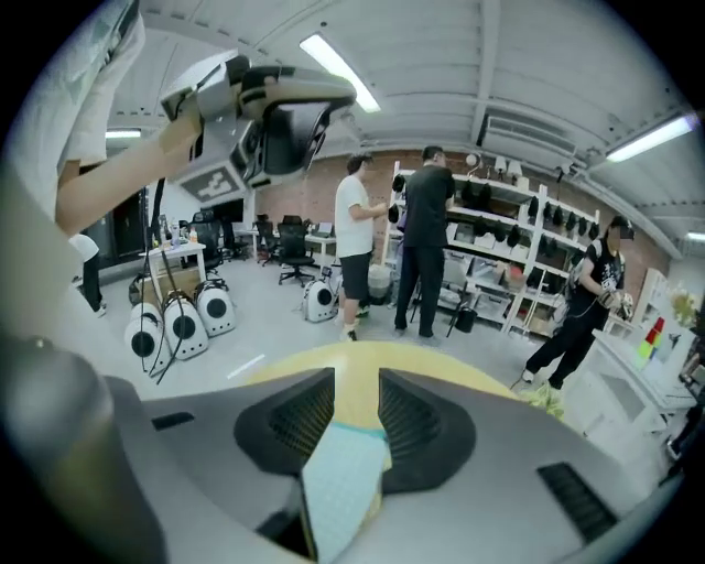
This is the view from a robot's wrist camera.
How much distance separates the camera from the point at (394,217)?
a) 3.6 feet
b) 7.4 feet
b
How far off is the point at (329,170) from whoever took this picture?
a) 10.9 feet
b) 18.9 feet
a
Is the point at (506,240) more distant from the camera than 10 feet?
a) Yes
b) No
b
please estimate depth for the point at (465,198)
a) 9.3 feet
b) 6.0 feet
b
